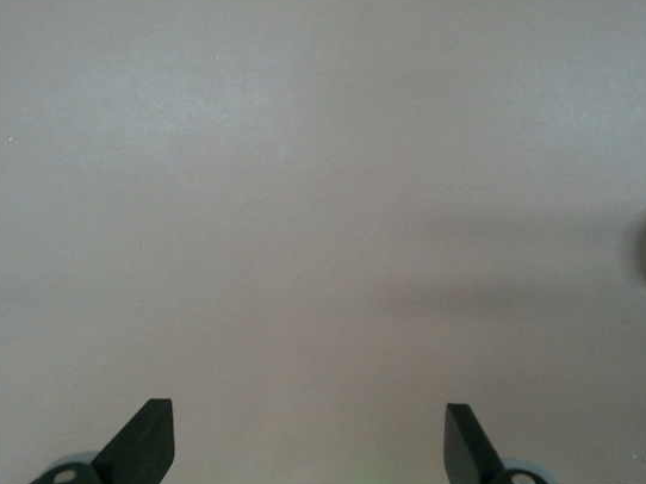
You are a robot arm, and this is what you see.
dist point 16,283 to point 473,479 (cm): 69.9
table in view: Yep.
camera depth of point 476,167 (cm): 58.5
